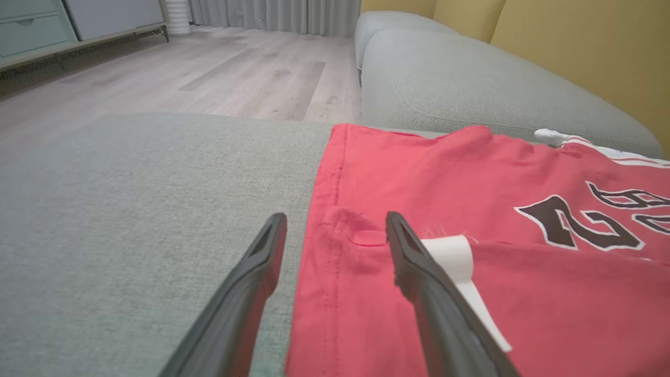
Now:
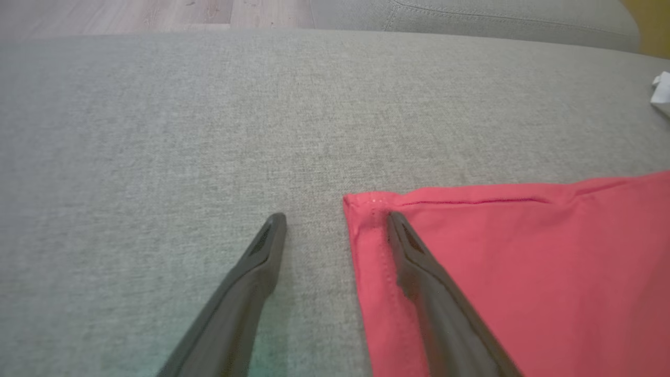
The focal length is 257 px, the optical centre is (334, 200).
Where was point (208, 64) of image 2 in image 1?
[275, 132]
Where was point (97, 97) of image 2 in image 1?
[206, 140]
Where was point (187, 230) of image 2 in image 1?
[234, 209]
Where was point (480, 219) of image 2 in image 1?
[433, 233]
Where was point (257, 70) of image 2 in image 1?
[305, 138]
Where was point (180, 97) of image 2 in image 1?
[253, 146]
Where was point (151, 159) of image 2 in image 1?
[226, 172]
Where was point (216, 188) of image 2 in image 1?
[258, 192]
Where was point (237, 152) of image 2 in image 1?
[277, 176]
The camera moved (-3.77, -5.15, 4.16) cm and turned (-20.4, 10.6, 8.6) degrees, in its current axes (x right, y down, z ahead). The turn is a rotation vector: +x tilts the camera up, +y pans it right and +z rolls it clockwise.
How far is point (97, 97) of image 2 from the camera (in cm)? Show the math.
In image 1: (206, 140)
Lens distortion: too large to triangulate
Estimated depth ≈ 14.2 cm
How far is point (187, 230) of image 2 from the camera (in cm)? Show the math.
In image 1: (234, 209)
Lens distortion: small
Corrected for the turn = (234, 209) rotated by (20.4, -10.6, -8.6) degrees = (163, 132)
Shift in y = 132 - 230 = -98 px
Pixels from centre = 132 - 200 = -68 px
Depth = (focal length * move down - pixels from centre * move ahead) / shift = (257 * (-5.15) - (-68) * 4.16) / (-98) = (-1323.55 - (-282.88)) / (-98) = -1040.67 / (-98) = 10.6 cm
